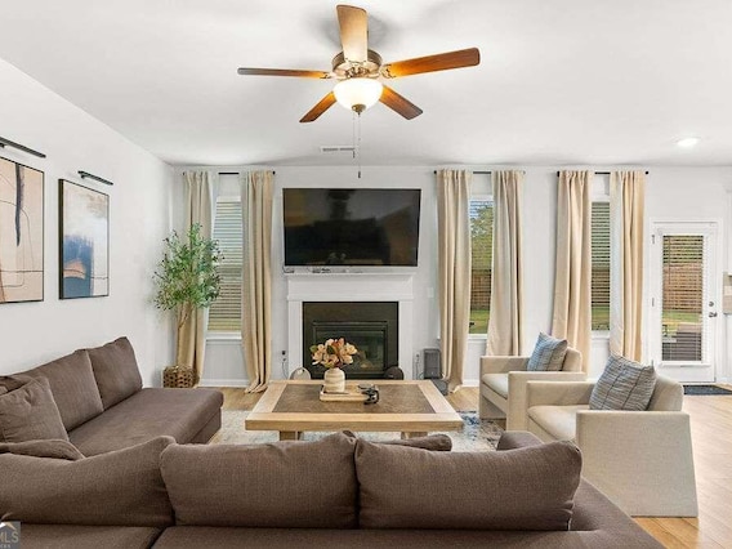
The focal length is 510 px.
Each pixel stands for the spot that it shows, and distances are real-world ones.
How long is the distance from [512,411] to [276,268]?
331 cm

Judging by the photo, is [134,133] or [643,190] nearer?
[134,133]

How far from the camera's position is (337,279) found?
238 inches

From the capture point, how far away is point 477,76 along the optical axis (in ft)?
11.2

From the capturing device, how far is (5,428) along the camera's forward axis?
92.5 inches

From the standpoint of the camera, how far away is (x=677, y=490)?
2961mm

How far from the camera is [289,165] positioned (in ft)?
20.2

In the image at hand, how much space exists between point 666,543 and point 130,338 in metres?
4.63

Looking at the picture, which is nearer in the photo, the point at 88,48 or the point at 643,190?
the point at 88,48

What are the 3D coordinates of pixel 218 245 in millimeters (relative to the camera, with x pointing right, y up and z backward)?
(-1833, 359, -6223)

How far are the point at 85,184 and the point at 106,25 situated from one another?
1.81 metres

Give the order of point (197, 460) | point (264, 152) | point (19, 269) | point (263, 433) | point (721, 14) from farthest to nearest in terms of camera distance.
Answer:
point (264, 152) → point (263, 433) → point (19, 269) → point (721, 14) → point (197, 460)

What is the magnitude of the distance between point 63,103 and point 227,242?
271cm

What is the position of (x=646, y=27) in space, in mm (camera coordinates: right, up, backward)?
(1510, 1331, -2779)

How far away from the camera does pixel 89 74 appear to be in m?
3.30

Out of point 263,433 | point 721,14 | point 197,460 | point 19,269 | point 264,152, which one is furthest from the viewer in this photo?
point 264,152

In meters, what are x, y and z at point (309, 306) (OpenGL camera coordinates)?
(-0.68, -0.38, -6.07)

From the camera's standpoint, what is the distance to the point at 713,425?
15.6 ft

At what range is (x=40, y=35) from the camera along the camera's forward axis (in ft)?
9.05

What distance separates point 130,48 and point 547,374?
12.4ft

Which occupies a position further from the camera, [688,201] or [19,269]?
[688,201]

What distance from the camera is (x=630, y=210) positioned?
6.22 meters

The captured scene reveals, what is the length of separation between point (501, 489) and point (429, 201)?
5019mm
